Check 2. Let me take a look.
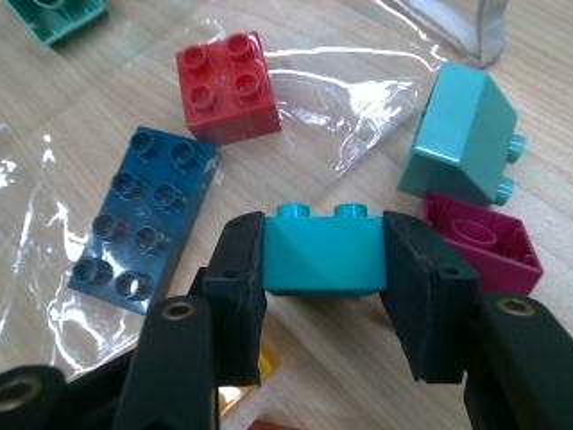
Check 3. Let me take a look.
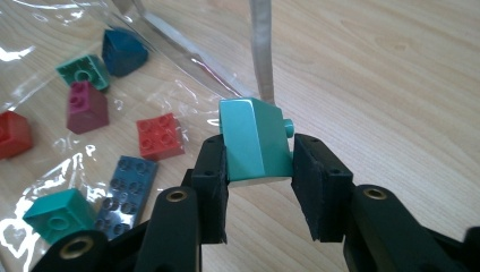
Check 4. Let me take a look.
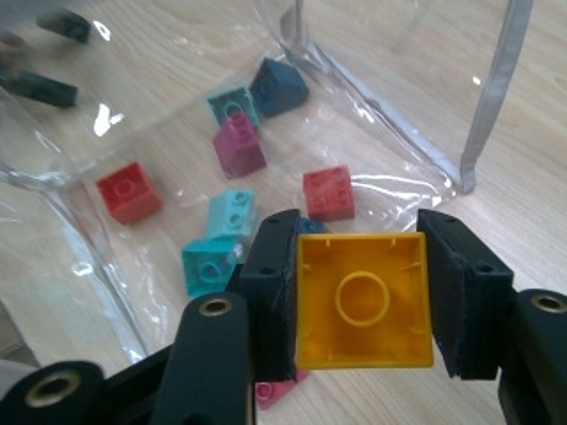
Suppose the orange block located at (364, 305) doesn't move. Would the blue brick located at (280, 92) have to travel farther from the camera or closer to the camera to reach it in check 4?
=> closer
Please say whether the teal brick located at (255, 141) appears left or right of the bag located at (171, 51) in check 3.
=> right
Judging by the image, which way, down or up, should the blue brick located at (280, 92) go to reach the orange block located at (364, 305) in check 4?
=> down
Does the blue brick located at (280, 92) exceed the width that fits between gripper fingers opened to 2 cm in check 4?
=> yes
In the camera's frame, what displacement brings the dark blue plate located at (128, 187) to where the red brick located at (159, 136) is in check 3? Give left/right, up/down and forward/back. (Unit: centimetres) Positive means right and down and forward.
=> +2.2, -4.0, +0.6
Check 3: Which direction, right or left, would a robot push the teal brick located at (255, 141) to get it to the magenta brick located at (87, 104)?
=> left
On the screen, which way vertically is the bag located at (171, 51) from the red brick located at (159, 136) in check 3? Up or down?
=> up
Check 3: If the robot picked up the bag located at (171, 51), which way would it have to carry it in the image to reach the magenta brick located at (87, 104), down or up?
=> down
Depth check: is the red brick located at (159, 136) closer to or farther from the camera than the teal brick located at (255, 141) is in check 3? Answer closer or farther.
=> farther
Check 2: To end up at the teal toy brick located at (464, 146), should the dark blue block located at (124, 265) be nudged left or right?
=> right
